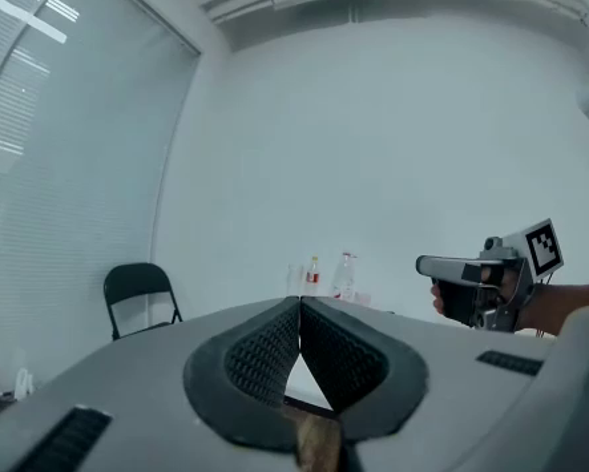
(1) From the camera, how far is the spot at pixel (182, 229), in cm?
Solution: Maybe 143.1 centimetres.
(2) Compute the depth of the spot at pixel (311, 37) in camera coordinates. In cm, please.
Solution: Its depth is about 109.9 centimetres.
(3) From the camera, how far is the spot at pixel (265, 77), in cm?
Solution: Estimated at 124.0 centimetres.
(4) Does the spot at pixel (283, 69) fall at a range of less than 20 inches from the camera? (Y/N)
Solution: N
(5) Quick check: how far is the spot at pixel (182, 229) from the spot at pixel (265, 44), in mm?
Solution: I'd say 1735 millimetres.
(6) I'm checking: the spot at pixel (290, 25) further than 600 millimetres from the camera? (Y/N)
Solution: Y
